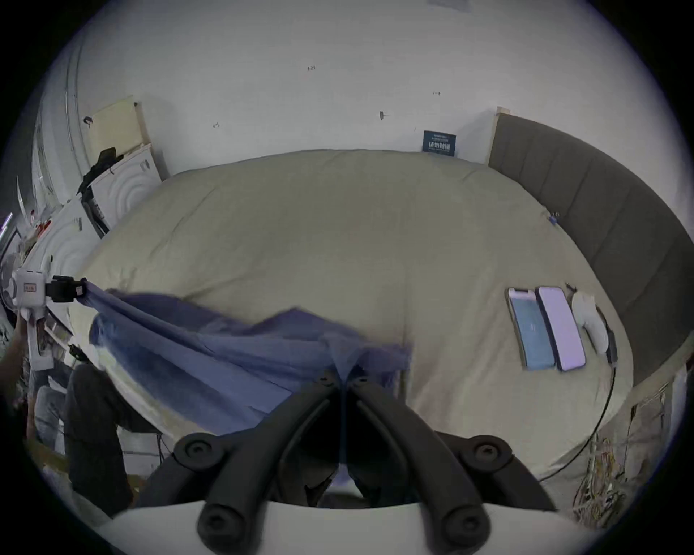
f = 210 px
nearer the camera? the point at x=364, y=256 or the point at x=496, y=154
point at x=364, y=256
In this picture, how far from the camera is the point at x=196, y=281? Answer in mm. Digits only.
305
Pick the farther one: the point at x=356, y=314 or the point at x=522, y=258.
point at x=522, y=258
Please tell me the depth of the point at x=277, y=230 as seen from the camera. Answer in mm. Digits only.
391
The point at x=401, y=268 — depth? Answer in mm. Digits only.
313
